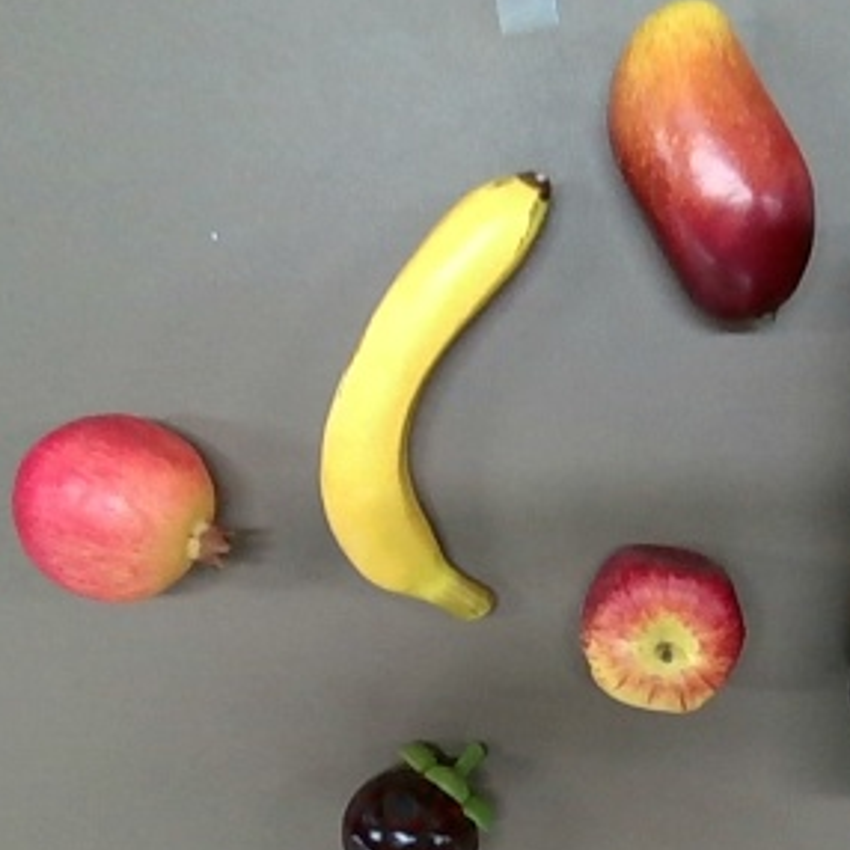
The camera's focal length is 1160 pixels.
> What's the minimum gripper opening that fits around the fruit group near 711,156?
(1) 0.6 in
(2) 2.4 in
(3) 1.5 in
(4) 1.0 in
(2) 2.4 in
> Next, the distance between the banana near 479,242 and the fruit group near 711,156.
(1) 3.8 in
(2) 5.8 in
(1) 3.8 in
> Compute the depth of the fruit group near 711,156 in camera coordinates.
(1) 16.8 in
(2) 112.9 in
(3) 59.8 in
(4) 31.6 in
(1) 16.8 in
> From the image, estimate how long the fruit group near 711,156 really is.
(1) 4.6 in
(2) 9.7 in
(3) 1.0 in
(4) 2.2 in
(1) 4.6 in
